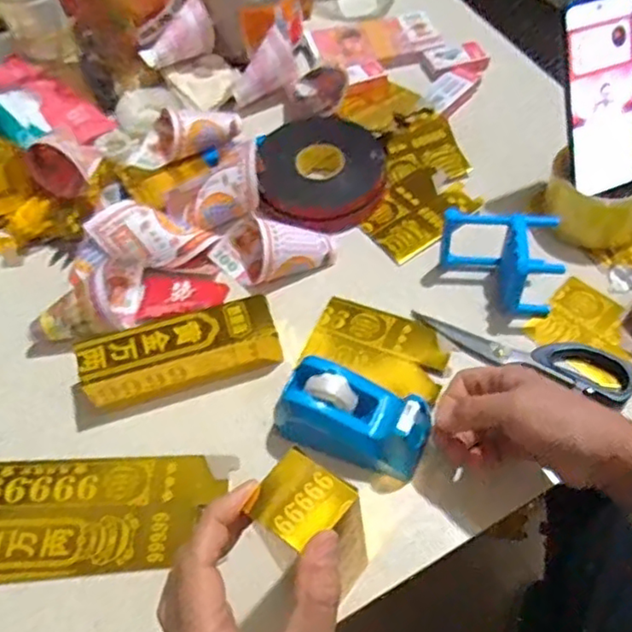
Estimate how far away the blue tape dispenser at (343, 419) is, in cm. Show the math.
Opposite edges: (282, 390), (426, 447)
Actual span ≈ 11.6 cm
Apparent span = √((426 - 282)² + (447 - 390)²) = 155 px
Focal length ≈ 630 px
Depth = focal length · actual span / apparent span = 630 · 11.6 / 155 = 47.1 cm
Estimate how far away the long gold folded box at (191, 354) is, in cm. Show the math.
Opposite edges: (78, 382), (276, 328)
Actual span ≈ 16.5 cm
Apparent span = √((276 - 78)² + (382 - 328)²) = 205 px
Depth = focal length · actual span / apparent span = 630 · 16.5 / 205 = 50.7 cm
